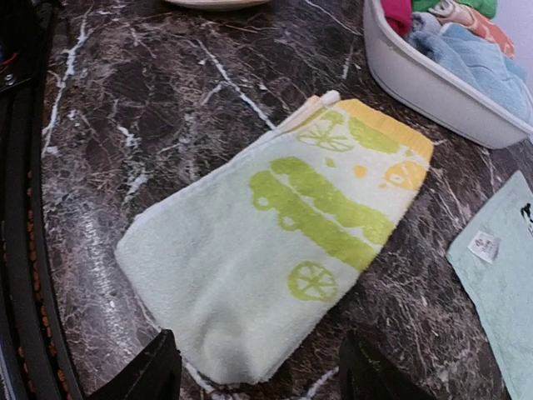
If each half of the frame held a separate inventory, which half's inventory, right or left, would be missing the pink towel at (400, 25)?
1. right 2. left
2
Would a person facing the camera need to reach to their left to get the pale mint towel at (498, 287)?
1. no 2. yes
2
